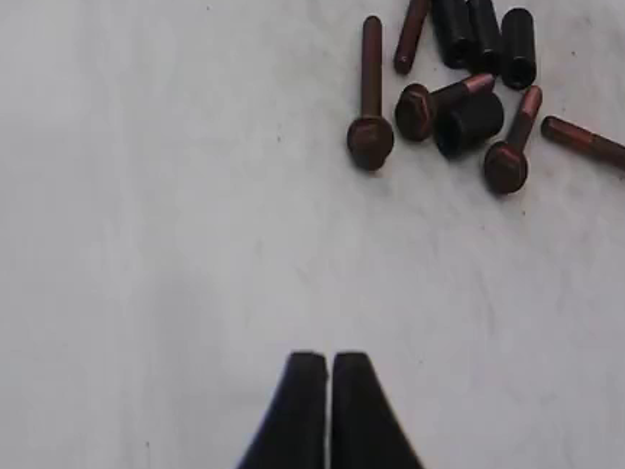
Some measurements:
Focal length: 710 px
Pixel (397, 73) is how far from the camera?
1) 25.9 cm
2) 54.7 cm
1
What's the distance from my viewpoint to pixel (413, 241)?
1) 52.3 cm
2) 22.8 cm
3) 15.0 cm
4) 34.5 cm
2
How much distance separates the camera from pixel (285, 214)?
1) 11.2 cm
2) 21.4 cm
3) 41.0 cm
2
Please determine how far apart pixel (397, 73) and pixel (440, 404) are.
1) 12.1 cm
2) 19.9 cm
1
